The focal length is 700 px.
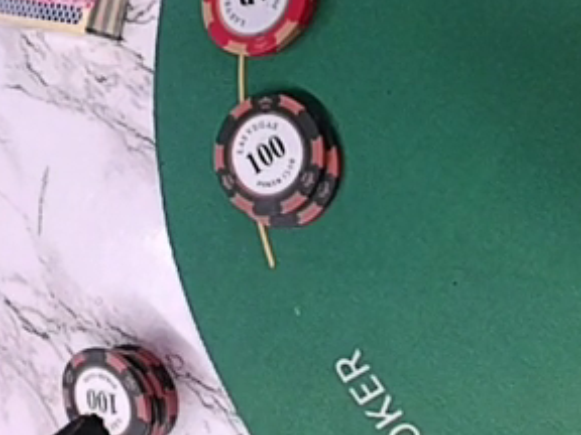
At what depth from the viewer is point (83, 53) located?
270 mm

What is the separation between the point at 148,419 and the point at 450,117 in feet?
0.47

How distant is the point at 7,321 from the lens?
295mm

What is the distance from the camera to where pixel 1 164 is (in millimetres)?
293

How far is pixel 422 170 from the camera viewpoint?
0.689ft

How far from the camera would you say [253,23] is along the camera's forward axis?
0.728ft

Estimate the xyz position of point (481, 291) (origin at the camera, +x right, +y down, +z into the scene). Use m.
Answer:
(0.057, 0.023, 0.204)

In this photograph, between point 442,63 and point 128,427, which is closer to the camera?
point 442,63

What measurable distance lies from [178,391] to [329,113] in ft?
0.39

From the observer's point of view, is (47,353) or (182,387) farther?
(47,353)

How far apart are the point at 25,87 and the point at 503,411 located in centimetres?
22.8

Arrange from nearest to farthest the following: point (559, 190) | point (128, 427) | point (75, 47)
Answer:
point (559, 190) < point (128, 427) < point (75, 47)

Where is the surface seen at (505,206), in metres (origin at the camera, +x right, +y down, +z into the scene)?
(0.063, -0.003, 0.200)

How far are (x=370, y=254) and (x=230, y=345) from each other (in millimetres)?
62

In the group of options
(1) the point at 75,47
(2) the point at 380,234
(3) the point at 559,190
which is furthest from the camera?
(1) the point at 75,47

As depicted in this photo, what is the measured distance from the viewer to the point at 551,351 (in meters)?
0.20

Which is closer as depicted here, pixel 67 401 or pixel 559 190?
pixel 559 190

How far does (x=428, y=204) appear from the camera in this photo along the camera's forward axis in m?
0.21

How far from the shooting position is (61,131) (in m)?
0.28

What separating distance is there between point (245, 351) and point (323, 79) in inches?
3.80

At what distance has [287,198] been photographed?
0.22 metres

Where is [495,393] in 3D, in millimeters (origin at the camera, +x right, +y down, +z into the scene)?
(61, 55, 203)

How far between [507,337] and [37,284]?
0.19 m
